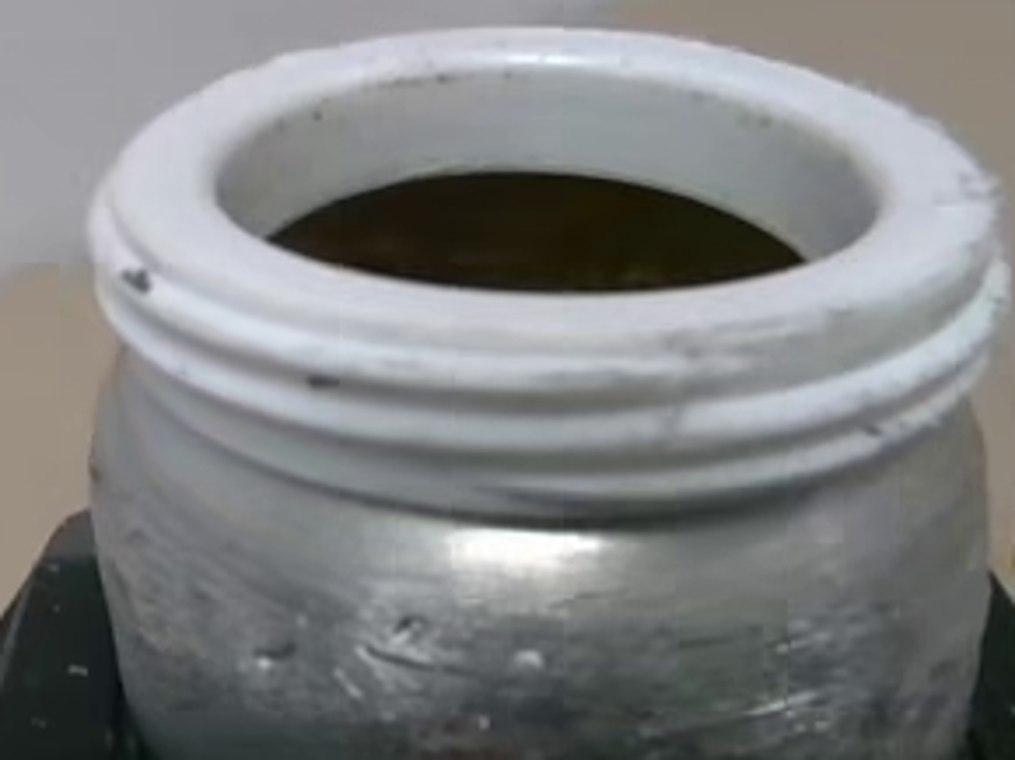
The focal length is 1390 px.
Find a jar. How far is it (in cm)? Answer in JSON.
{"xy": [554, 614], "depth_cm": 5.5}
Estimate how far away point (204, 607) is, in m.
0.060
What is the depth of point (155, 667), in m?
0.064
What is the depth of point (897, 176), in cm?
6.3
